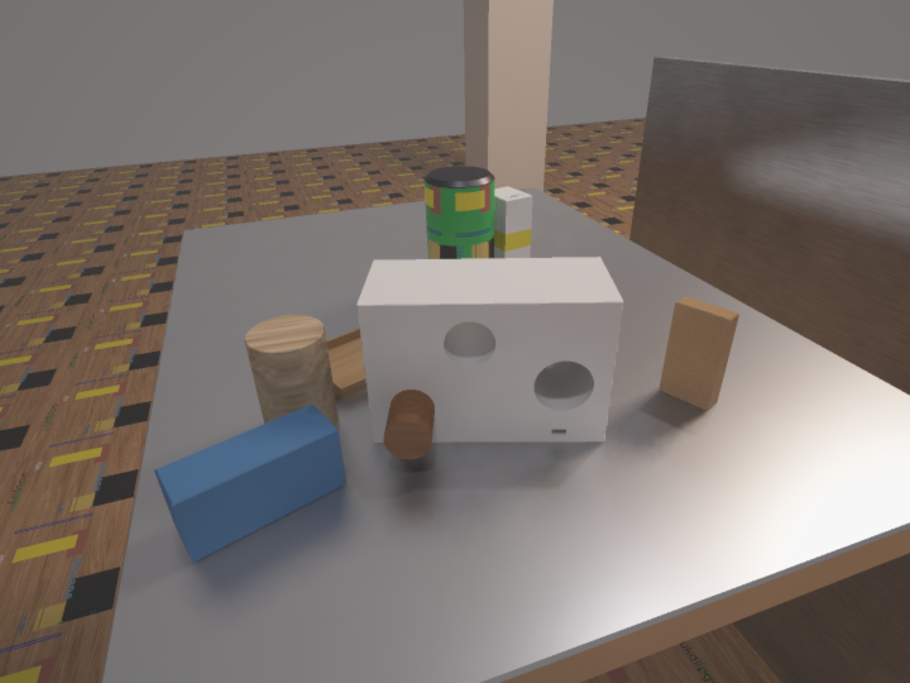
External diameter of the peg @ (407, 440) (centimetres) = 3.0
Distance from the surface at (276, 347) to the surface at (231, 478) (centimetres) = 8.3
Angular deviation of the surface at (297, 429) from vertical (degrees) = 90
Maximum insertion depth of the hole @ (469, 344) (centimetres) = 1.1
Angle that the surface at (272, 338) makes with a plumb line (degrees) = 90
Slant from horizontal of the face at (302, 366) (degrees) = 90
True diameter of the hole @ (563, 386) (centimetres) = 3.8
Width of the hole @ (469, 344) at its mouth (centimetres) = 3.2
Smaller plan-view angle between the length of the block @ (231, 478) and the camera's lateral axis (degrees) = 38
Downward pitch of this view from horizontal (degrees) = 30
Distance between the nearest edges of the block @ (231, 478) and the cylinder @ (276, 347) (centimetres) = 0.8
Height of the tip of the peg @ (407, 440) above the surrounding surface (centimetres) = 3.3
